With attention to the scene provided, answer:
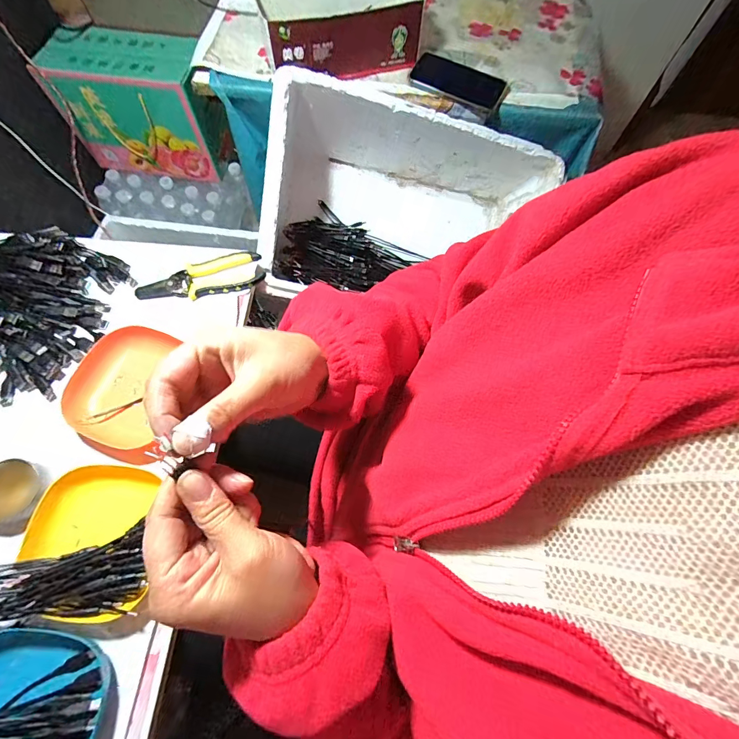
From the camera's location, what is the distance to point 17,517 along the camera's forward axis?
39.2 centimetres

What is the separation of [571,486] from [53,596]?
0.458 m

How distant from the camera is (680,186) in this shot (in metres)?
0.197

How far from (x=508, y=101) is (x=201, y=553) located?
31.46 inches

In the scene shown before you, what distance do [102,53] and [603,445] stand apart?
112.8 centimetres

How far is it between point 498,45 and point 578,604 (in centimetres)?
90.1

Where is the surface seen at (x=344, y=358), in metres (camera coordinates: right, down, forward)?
(-0.018, -0.008, 0.268)

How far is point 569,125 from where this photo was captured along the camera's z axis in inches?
26.05

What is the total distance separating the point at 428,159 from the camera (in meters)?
0.706

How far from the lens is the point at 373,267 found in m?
0.701

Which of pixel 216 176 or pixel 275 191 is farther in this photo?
pixel 216 176

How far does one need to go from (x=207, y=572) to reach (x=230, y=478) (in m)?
0.049

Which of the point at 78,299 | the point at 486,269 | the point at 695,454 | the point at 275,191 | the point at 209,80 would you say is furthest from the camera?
the point at 209,80

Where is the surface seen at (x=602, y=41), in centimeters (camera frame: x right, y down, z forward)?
(49.8, -70.2, 79.6)

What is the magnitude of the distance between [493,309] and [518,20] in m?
0.823

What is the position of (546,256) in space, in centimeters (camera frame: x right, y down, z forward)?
(10.9, -6.9, 22.9)

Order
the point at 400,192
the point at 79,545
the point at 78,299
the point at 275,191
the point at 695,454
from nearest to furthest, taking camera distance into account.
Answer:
1. the point at 695,454
2. the point at 79,545
3. the point at 78,299
4. the point at 275,191
5. the point at 400,192

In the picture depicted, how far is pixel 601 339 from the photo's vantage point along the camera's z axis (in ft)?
0.663

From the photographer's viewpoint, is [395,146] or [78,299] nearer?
[78,299]

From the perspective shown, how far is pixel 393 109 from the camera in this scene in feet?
1.946

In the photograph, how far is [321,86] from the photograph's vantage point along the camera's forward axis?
0.557 m

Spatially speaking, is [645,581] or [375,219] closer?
[645,581]

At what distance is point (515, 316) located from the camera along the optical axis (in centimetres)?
24.0
